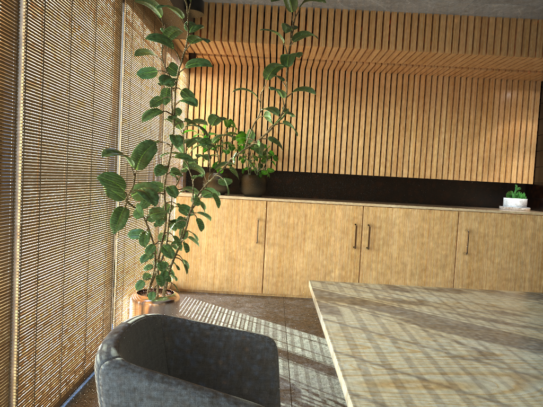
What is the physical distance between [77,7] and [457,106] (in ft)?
17.3

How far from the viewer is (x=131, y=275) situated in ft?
14.1

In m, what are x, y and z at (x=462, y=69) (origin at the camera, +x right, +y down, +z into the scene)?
(2.47, -1.74, 6.08)

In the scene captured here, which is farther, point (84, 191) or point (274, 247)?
point (274, 247)

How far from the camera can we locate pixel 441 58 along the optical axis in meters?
5.62

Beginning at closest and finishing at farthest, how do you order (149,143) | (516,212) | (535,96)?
(149,143), (516,212), (535,96)

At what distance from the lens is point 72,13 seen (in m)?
2.82

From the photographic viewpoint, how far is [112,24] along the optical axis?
3.49 meters

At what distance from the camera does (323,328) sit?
1.98m

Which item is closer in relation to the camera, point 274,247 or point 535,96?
point 274,247

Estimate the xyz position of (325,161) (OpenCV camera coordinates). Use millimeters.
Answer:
(761, -583, 6583)

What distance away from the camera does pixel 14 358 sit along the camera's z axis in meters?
2.39

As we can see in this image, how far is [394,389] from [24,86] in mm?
2161

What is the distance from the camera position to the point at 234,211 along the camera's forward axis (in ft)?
19.7

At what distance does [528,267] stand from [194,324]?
17.8 ft

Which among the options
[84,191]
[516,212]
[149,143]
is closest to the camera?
[84,191]

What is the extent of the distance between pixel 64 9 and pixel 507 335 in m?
2.84

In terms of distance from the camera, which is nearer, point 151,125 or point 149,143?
point 149,143

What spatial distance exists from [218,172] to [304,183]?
2877mm

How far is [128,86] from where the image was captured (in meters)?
3.92

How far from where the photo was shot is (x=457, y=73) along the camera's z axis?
629 cm

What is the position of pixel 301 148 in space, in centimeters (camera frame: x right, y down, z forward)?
(43, -77, 657)

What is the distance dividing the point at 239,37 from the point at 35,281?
379 centimetres
